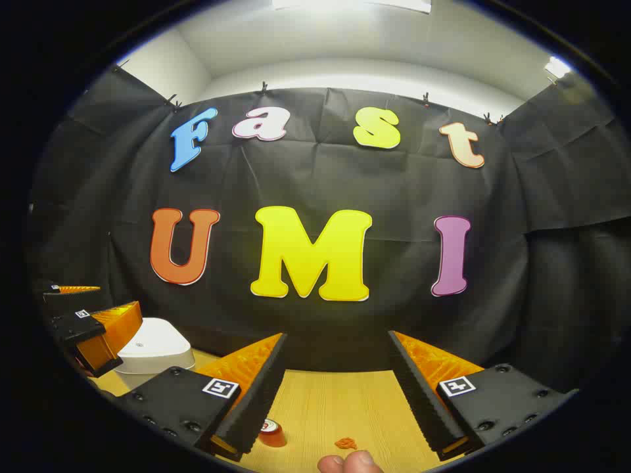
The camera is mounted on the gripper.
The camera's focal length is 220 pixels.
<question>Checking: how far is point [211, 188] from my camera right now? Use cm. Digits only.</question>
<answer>64.7</answer>
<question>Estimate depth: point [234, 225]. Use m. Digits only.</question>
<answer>0.628</answer>
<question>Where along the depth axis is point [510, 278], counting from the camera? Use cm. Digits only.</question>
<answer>55.4</answer>
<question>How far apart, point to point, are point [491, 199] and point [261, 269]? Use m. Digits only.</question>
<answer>0.910</answer>
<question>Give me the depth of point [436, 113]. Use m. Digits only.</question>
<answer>0.721</answer>
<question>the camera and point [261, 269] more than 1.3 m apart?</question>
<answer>No.</answer>
